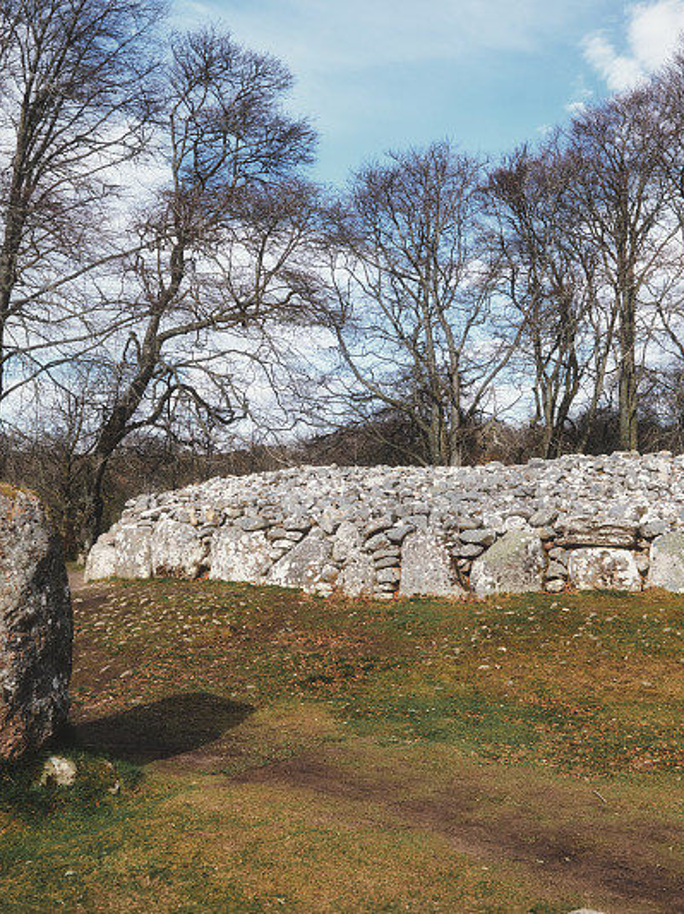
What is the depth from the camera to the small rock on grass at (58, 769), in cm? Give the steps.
Edge pixels: (41, 771), (77, 771)
Physical span across the line of sight ≈ 24.4 cm
Span in pixels = 77 − 41 = 36 px
Focal length ≈ 750 px
Distance from the camera = focal length × physical span / span in pixels = 750 × 24.4 / 36 = 508.3 cm
